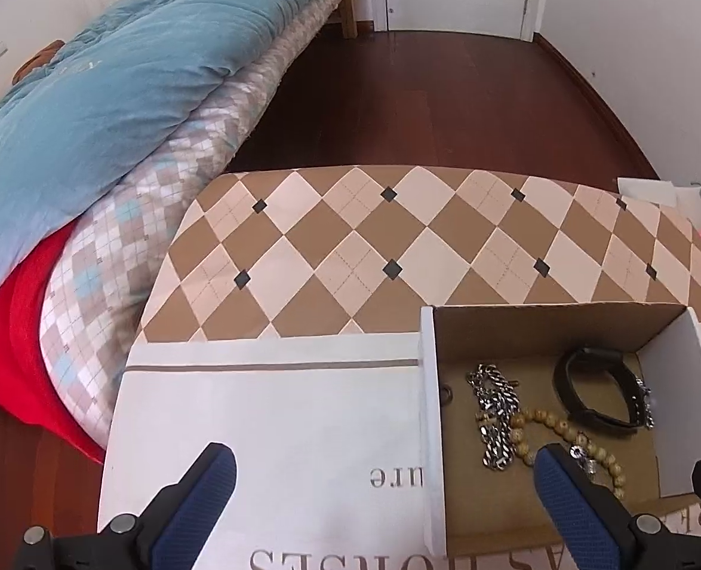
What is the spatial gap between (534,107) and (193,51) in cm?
130.3

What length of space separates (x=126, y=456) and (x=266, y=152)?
1099 millimetres

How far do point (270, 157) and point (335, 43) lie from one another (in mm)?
1109

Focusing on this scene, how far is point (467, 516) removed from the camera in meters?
0.176

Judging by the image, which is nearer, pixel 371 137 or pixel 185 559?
pixel 185 559

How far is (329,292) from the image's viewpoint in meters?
0.275

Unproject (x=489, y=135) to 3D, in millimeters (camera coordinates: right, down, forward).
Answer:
(452, -520, 1105)

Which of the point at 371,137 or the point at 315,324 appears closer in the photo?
the point at 315,324

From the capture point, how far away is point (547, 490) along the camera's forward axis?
0.085m

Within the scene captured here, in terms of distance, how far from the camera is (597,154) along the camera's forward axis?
3.405 feet

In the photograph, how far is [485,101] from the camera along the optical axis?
1.238 m

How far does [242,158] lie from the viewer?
1.154m

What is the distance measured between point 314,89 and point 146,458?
150.3 cm

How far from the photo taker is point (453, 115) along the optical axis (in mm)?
1183

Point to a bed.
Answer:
(100, 112)

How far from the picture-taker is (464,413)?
0.211 metres

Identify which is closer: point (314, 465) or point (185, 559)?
point (185, 559)

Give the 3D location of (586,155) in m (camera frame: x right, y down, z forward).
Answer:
(0.802, -0.489, 1.036)
